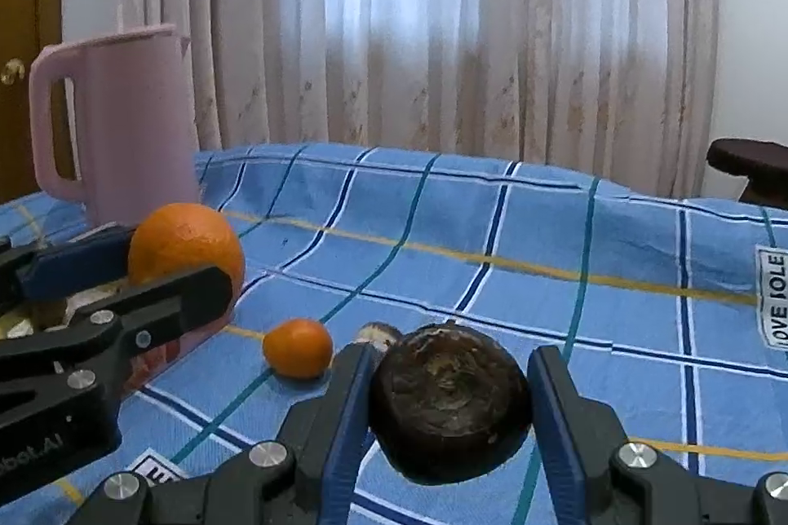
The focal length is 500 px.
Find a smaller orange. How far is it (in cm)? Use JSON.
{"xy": [298, 346], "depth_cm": 25.5}
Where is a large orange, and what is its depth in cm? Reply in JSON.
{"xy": [180, 236], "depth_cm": 14.9}
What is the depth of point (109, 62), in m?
0.392
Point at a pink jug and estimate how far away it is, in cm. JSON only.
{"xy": [135, 141], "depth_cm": 43.1}
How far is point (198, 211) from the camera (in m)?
0.158
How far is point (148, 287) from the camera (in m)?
0.124
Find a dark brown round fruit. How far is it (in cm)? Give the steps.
Pixel: (448, 394)
Edge pixels: (378, 439), (518, 367)
Span in the image = √((518 - 378)² + (439 - 367)²) = 157 px
Real span ≈ 3.6 cm
Depth = focal length · real span / span in the image = 500 · 3.6 / 157 = 11.5 cm
